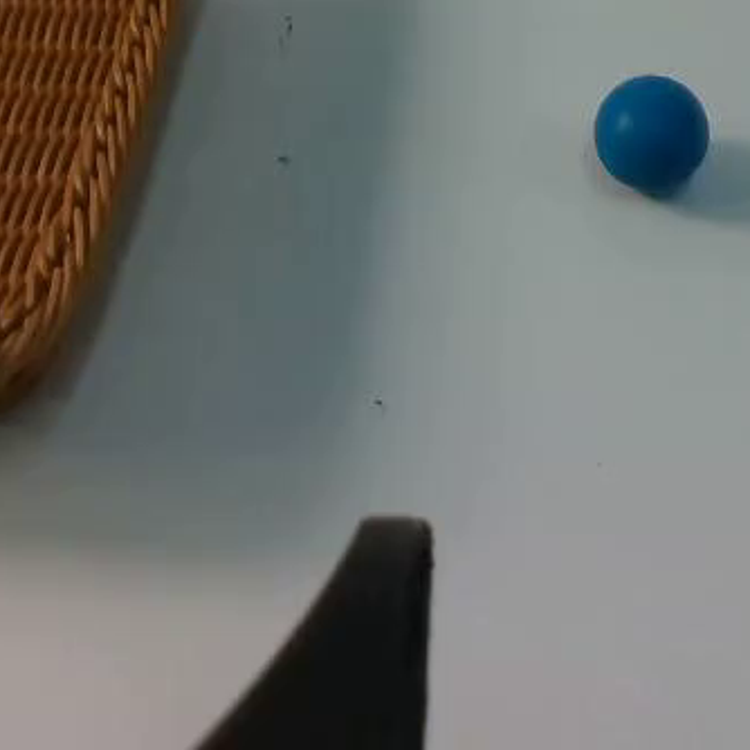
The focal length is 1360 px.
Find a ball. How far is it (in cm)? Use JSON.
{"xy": [647, 133], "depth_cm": 48.2}
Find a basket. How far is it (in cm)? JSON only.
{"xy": [126, 133], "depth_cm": 44.4}
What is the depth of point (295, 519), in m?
0.42
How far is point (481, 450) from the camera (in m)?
0.43
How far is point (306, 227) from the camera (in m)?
0.49
